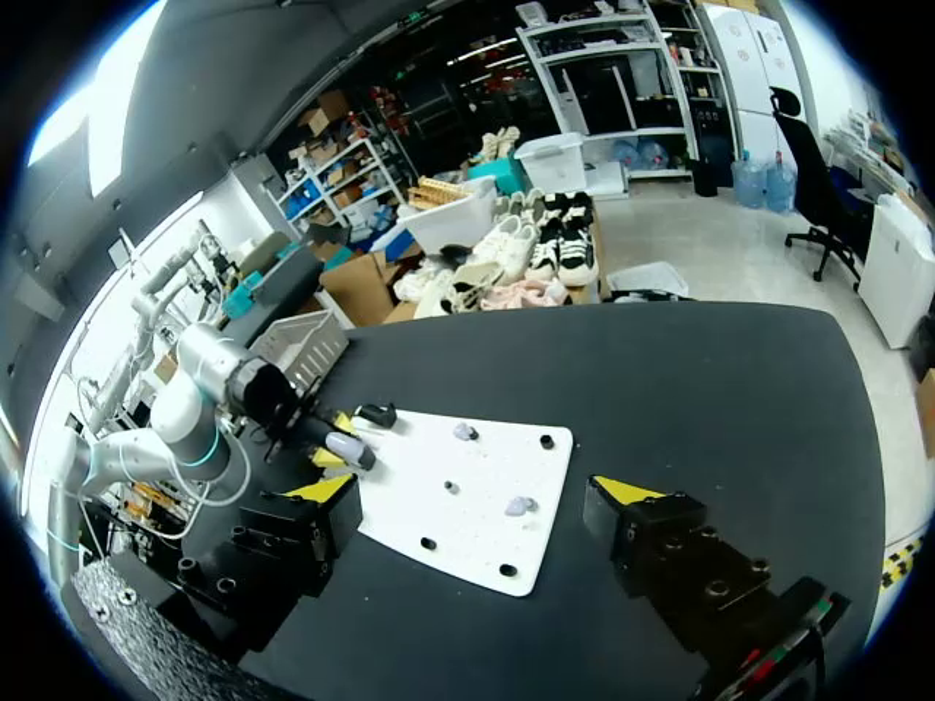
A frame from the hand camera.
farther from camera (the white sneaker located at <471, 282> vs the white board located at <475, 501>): the white sneaker
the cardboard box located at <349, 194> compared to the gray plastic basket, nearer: the gray plastic basket
